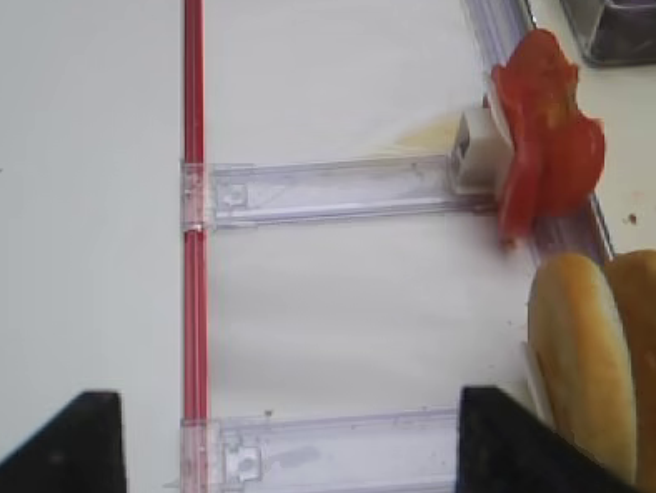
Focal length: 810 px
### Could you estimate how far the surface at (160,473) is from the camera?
327 mm.

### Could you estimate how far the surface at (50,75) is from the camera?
447 mm.

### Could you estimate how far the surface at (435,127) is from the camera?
429 mm.

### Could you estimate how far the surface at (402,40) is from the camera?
465 mm.

